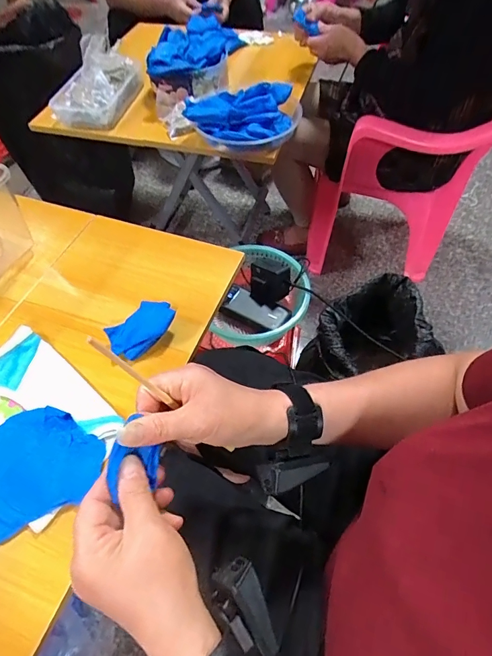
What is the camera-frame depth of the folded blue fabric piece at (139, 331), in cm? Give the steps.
Edges: (111, 350), (172, 308)
True span across the line of sight ≈ 10.8 cm
Apparent span = √((172 − 111)² + (350 − 308)²) = 74 px
Focal length ≈ 390 px
Distance from the camera = focal length × true span / apparent span = 390 × 10.8 / 74 = 56.9 cm
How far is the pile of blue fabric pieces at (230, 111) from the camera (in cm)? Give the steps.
Edges: (182, 115), (292, 91)
True span across the line of sight ≈ 23.5 cm
Apparent span = √((292 − 182)² + (115 − 91)²) = 113 px
Distance from the camera = focal length × true span / apparent span = 390 × 23.5 / 113 = 81.1 cm
